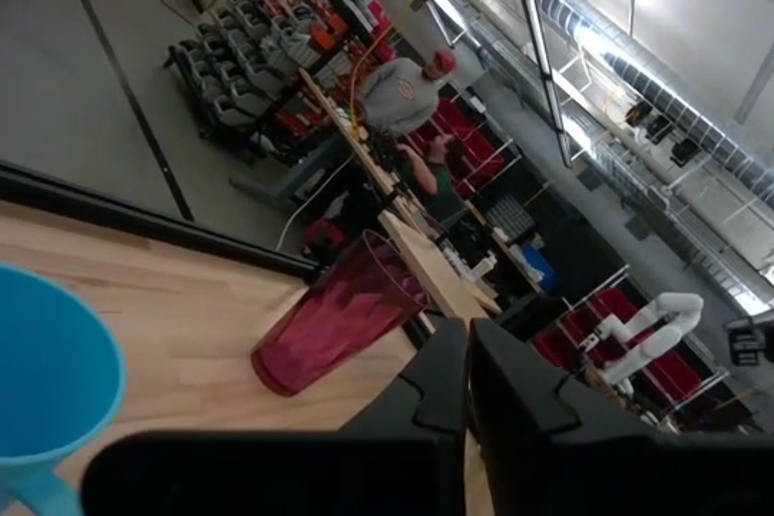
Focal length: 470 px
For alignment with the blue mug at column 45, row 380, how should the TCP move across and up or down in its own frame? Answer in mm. Aligning the claw with the blue mug at column 45, row 380 in the gripper's frame takes 178 mm to the left and 63 mm down.
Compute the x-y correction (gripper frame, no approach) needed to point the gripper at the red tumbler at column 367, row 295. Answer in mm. The sideways and vertical offset from the gripper's axis to the red tumbler at column 367, row 295 is 61 mm to the left and 107 mm down.
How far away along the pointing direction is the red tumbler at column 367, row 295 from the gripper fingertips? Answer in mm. That'd be 267 mm.
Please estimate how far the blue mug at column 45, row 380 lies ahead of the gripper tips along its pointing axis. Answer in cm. 7.5 cm or so.
